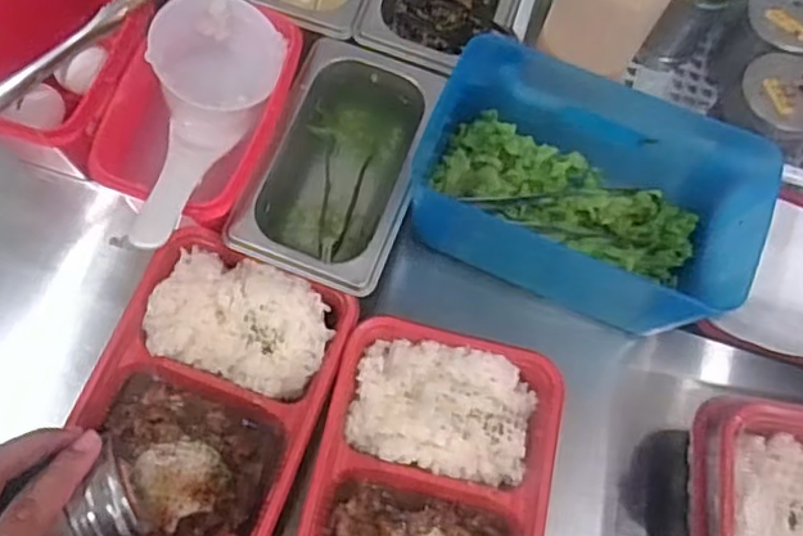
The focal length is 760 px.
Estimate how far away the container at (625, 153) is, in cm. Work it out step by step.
Endpoints: (424, 129), (759, 261)
Actual size ≈ 24.8 cm
Apparent size = √((759 − 424)² + (261 − 129)²) = 360 px
Depth = focal length × actual size ÷ apparent size = 760 × 24.8 ÷ 360 = 52.4 cm
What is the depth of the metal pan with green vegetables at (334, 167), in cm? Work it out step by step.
Endpoints: (381, 54), (296, 274)
Actual size ≈ 16.7 cm
Apparent size = √((381 − 296)² + (274 − 54)²) = 236 px
Depth = focal length × actual size ÷ apparent size = 760 × 16.7 ÷ 236 = 53.8 cm
